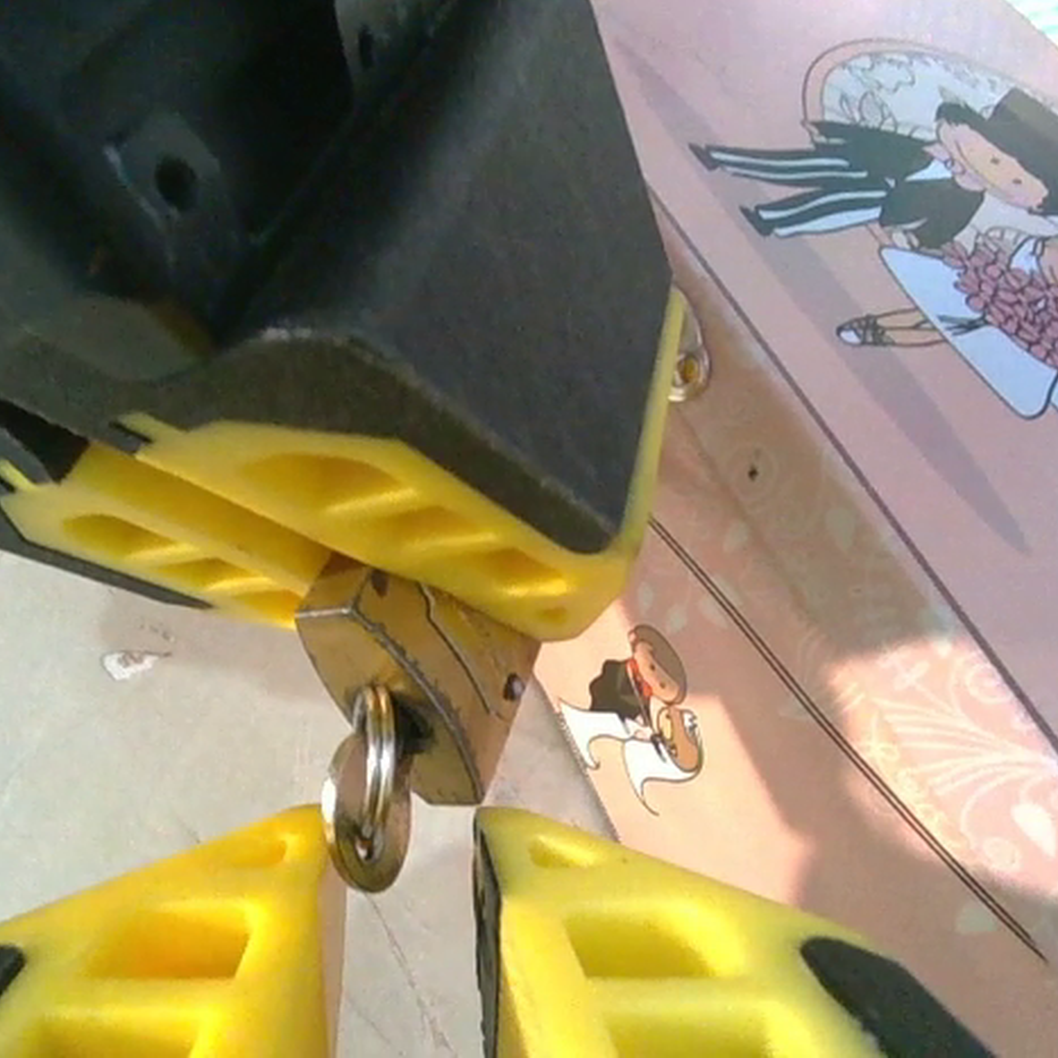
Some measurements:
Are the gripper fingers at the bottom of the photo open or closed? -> open, with a gap between them
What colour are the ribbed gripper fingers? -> bright yellow
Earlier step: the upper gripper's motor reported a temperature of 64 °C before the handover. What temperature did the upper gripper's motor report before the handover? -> 64 °C
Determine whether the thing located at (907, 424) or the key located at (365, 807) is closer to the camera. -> the key
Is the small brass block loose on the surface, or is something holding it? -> It is held between the fingers of the upper gripper.
